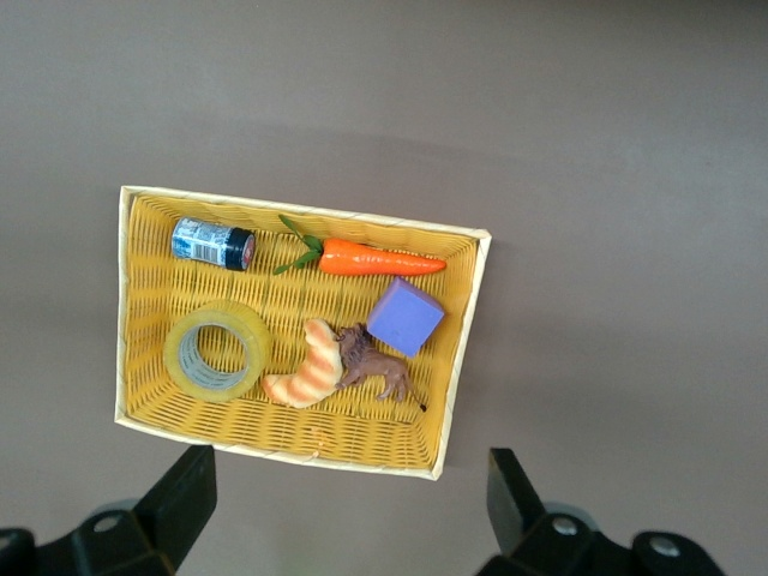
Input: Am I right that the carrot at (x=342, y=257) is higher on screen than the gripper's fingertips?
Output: Yes.
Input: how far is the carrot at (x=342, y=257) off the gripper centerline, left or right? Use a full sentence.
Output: The left-right offset of the carrot at (x=342, y=257) with respect to the end effector is 35 millimeters to the left.
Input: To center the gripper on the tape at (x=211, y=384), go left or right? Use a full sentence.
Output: Measured against the claw, the tape at (x=211, y=384) lies left.
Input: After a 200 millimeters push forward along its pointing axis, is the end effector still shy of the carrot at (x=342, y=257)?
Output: Yes
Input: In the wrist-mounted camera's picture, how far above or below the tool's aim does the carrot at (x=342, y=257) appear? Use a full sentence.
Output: The tool-frame vertical offset from the gripper line to the carrot at (x=342, y=257) comes out to 54 millimeters up.
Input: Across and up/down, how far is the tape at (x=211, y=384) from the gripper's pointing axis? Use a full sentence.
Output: The sideways and vertical offset from the gripper's axis to the tape at (x=211, y=384) is 191 millimeters to the left and 95 millimeters down.
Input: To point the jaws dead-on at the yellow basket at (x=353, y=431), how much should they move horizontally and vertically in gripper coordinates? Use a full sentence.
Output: In the tool frame, pointing the fingers straight at the yellow basket at (x=353, y=431) calls for a shift of 27 millimeters to the left and 160 millimeters down.
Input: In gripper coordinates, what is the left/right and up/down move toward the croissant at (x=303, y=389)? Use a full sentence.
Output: To line the gripper up with the croissant at (x=303, y=389) in its own frame, it should move 85 millimeters to the left and 102 millimeters down.
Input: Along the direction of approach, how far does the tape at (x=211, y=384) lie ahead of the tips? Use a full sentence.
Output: To be level with the tape at (x=211, y=384), the gripper must still advance 373 millimeters.
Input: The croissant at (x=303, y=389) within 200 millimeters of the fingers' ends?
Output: No
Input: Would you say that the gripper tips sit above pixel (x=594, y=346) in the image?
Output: No.
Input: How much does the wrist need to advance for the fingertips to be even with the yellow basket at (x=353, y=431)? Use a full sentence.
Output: Counting only the direction the gripper points, the yellow basket at (x=353, y=431) is ahead of the jaw tips by 389 millimeters.
